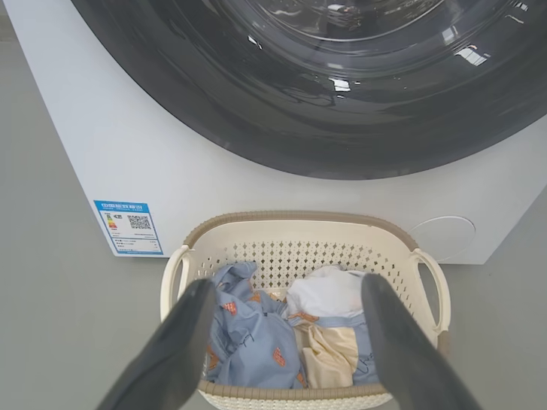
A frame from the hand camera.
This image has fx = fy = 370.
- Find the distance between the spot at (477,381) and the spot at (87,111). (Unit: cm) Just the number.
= 55.8
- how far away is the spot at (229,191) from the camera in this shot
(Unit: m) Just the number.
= 0.459
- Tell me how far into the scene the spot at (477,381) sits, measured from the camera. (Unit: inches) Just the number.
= 18.1
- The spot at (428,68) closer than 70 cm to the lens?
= Yes
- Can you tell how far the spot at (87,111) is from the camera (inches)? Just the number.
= 15.1
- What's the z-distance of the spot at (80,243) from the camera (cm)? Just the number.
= 58.7
